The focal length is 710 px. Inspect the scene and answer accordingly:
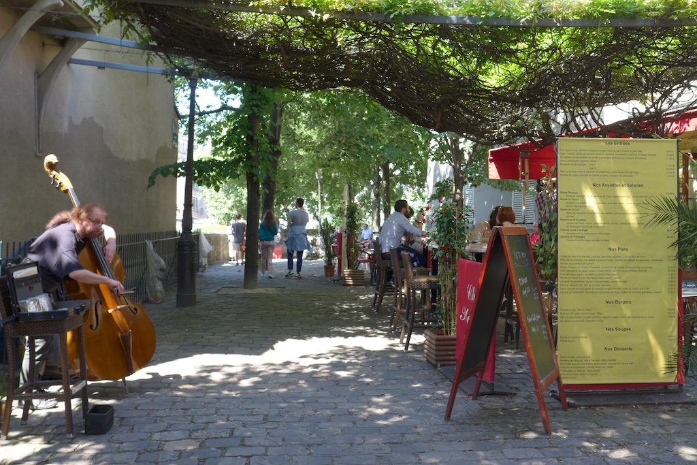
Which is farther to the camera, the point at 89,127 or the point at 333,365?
the point at 89,127

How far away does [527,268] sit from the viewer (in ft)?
17.0

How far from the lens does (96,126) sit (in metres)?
12.8

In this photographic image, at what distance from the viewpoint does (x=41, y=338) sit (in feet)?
17.4

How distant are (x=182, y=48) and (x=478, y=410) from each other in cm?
548

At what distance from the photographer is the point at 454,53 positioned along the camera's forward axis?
25.8 ft

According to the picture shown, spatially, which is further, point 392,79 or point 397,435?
point 392,79

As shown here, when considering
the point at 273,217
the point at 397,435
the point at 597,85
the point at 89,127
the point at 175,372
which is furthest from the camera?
the point at 273,217

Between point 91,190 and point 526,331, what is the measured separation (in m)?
9.62

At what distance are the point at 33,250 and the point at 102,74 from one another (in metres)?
8.68

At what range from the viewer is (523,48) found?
7.89 meters

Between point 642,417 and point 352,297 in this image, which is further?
point 352,297

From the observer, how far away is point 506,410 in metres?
5.45

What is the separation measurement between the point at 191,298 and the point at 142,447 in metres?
7.19

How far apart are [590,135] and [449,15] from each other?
118 inches

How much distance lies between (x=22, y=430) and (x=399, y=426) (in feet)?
8.55

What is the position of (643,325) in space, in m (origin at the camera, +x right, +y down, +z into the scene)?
(2.36, 0.75, 5.64)

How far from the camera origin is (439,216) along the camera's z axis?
7.47m

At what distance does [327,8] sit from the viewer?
22.0 feet

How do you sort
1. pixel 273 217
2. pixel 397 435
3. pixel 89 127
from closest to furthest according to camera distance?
1. pixel 397 435
2. pixel 89 127
3. pixel 273 217

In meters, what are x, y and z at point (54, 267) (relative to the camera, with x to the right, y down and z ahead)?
(-2.21, 0.26, 5.32)

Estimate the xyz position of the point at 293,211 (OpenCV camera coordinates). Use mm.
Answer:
(-1370, -527, 17641)

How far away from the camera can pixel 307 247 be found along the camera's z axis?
17.7 metres
